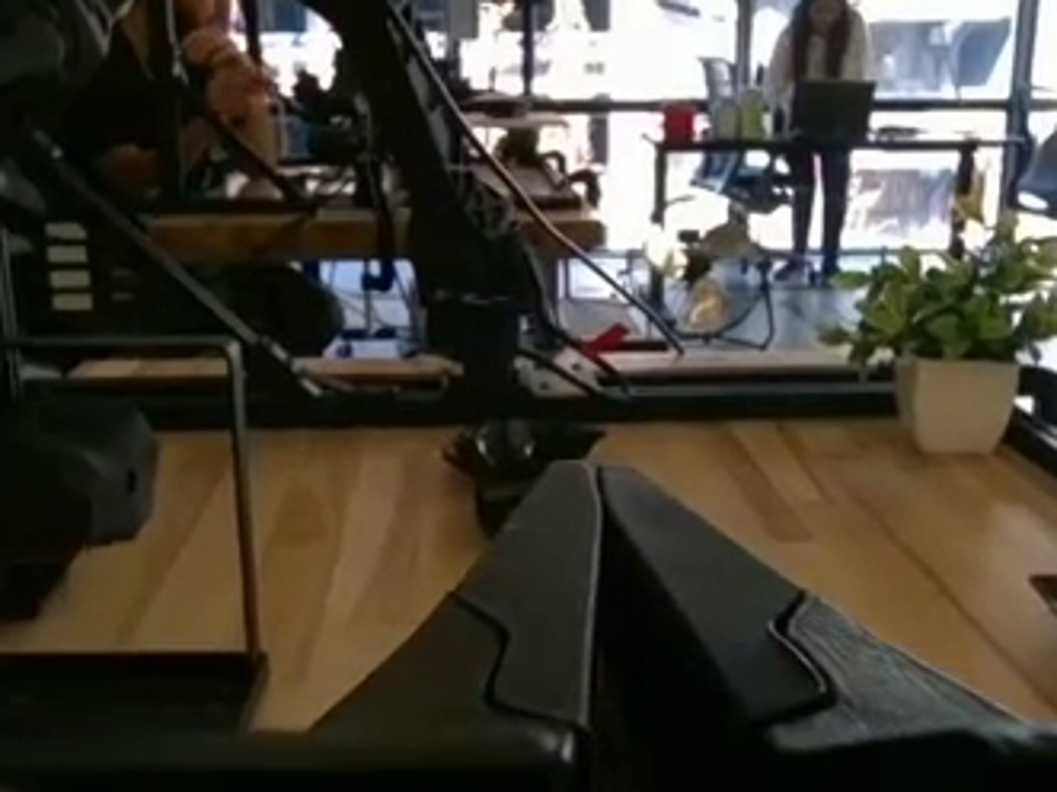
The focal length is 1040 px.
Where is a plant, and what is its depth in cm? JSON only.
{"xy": [978, 304], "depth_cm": 66.7}
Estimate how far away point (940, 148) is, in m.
4.37
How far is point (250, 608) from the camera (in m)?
0.45
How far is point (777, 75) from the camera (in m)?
4.30
